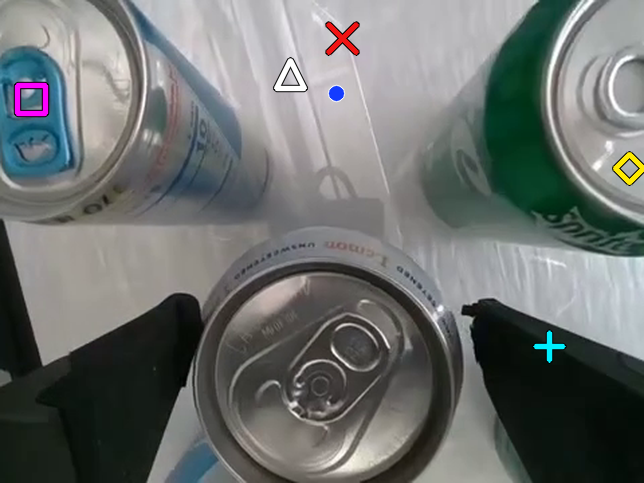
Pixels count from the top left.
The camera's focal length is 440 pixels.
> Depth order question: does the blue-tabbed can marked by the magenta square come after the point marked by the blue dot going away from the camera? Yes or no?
no
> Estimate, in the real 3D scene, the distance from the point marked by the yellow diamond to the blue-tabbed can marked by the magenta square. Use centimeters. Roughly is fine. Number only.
12
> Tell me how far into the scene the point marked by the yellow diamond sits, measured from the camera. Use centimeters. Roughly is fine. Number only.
9
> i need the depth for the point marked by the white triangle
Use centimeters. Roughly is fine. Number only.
22
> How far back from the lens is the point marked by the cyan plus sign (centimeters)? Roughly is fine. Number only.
8
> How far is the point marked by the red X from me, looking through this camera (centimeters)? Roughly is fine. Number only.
21
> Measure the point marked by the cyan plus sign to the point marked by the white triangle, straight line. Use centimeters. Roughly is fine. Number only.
18
